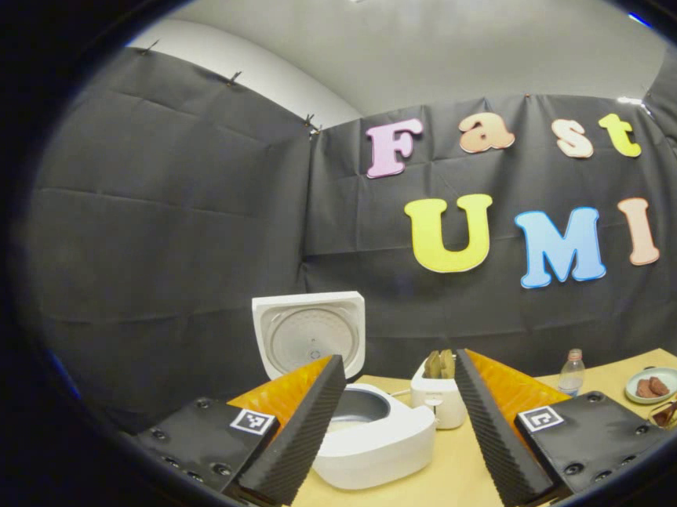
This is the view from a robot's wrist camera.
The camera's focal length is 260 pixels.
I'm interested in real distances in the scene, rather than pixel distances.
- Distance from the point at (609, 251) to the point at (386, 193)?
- 99.9 centimeters
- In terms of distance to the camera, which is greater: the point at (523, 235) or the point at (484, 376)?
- The point at (523, 235)
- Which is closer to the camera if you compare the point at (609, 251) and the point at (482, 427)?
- The point at (482, 427)
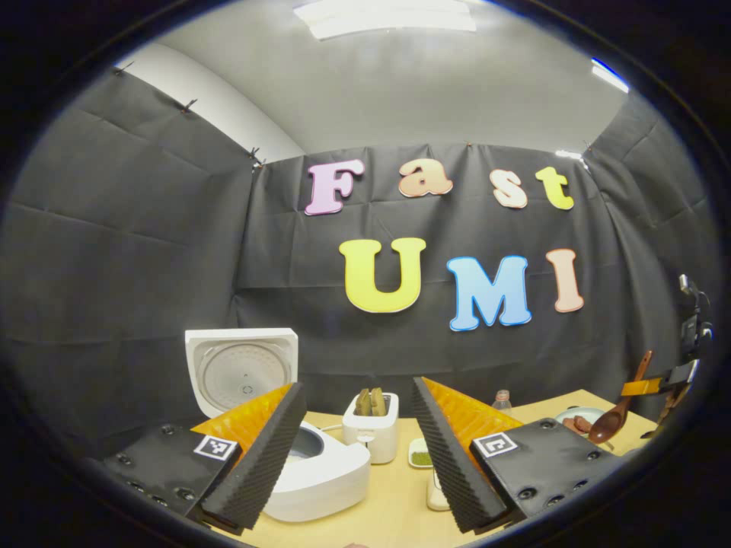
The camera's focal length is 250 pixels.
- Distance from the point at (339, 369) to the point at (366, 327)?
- 22.3 centimeters
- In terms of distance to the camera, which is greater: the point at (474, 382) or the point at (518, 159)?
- The point at (518, 159)
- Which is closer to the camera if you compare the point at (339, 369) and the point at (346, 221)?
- The point at (339, 369)
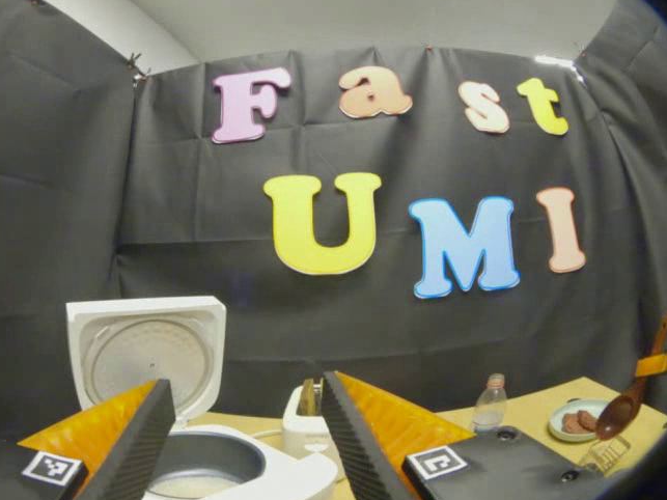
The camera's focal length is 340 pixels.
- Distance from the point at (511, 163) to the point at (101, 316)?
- 121.5 centimeters
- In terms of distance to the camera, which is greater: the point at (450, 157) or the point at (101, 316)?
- The point at (450, 157)
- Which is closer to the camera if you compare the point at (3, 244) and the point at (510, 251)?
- The point at (3, 244)
